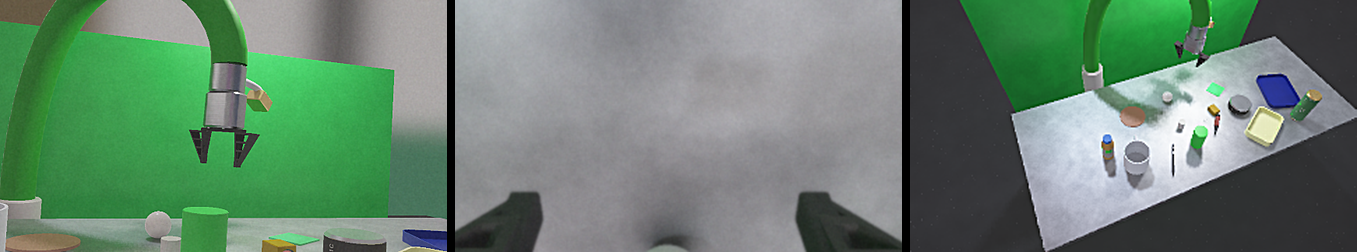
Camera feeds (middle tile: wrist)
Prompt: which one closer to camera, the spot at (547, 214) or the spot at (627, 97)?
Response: spot at (627, 97)

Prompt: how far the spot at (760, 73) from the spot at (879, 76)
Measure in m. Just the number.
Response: 0.055

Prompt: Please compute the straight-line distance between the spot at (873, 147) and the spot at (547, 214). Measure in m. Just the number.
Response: 0.180

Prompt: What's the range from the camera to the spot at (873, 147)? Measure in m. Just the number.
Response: 0.266

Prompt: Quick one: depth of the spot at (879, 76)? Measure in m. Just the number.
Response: 0.246

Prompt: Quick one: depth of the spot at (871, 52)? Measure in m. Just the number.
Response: 0.239

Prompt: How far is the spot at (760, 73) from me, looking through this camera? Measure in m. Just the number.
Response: 0.245

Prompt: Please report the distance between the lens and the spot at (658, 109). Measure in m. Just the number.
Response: 0.254

